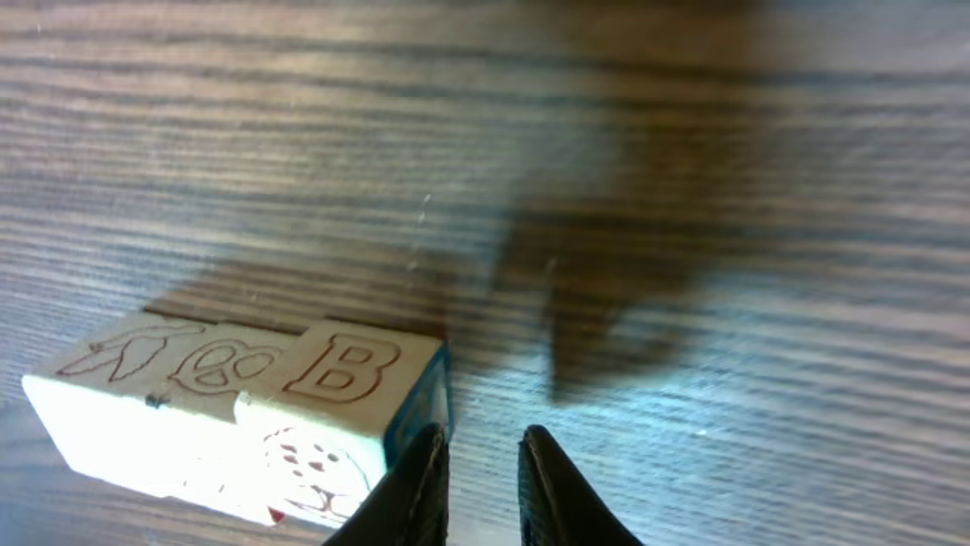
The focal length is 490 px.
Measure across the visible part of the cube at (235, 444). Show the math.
Actual span ≈ 4.2 cm
Opposite edges: (232, 515), (240, 327)
Apparent span = √((240 - 232)² + (515 - 327)²) = 188 px
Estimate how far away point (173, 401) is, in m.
0.098
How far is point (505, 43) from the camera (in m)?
0.076
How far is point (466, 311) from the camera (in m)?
0.100
